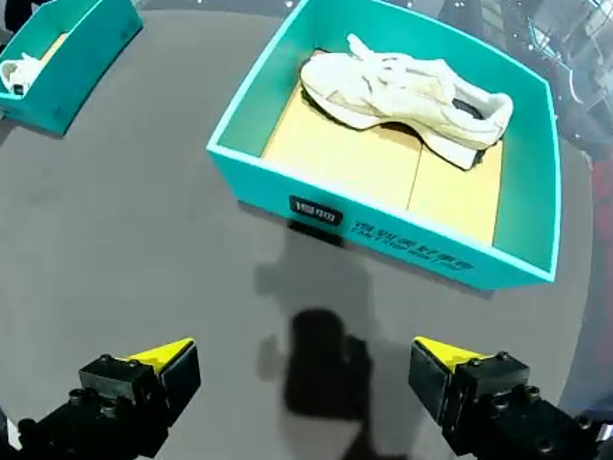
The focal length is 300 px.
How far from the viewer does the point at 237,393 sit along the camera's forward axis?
0.328 metres

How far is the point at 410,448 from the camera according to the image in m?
0.308

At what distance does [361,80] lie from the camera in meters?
0.331

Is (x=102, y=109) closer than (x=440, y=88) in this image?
No

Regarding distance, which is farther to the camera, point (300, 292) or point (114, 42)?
point (114, 42)

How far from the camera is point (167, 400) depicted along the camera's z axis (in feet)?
0.260

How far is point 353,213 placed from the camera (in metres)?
0.266

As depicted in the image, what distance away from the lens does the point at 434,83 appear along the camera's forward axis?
0.285 meters

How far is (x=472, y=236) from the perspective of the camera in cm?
36.9

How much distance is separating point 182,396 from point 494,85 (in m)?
0.509

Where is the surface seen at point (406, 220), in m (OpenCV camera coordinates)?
(0.083, -0.008, 0.236)

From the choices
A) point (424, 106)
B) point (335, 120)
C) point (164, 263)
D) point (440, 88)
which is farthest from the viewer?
point (335, 120)

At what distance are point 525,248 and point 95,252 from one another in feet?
1.925

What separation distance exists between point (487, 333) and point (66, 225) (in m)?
0.673

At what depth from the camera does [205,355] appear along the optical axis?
0.339 m

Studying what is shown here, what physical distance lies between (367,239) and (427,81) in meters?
0.199

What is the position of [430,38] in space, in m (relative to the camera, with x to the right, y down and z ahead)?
(0.174, -0.272, 0.329)

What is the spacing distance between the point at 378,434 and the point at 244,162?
366 millimetres

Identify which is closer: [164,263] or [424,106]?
[424,106]

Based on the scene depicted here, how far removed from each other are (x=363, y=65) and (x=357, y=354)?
1.191ft

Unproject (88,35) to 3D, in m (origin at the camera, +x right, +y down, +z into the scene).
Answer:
(-0.405, -0.369, 0.350)

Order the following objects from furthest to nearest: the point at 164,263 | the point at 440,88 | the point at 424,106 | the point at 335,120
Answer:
1. the point at 335,120
2. the point at 164,263
3. the point at 424,106
4. the point at 440,88

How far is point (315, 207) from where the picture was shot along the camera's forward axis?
0.956 feet
